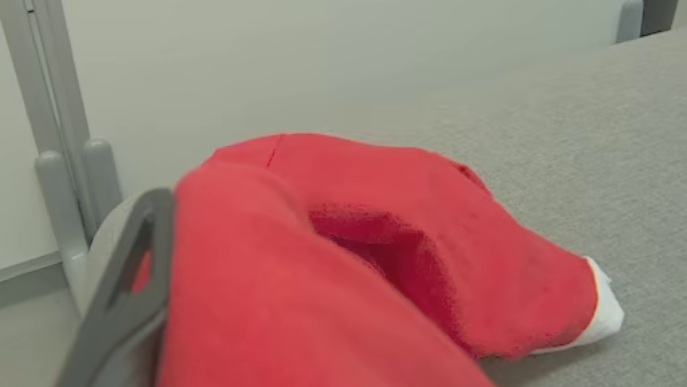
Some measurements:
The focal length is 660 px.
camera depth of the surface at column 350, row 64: 1.02 m
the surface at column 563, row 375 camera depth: 0.35 m
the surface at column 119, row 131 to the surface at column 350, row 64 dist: 0.36 m
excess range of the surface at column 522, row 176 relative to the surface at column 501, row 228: 0.16 m
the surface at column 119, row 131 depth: 0.86 m
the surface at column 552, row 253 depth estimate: 0.36 m
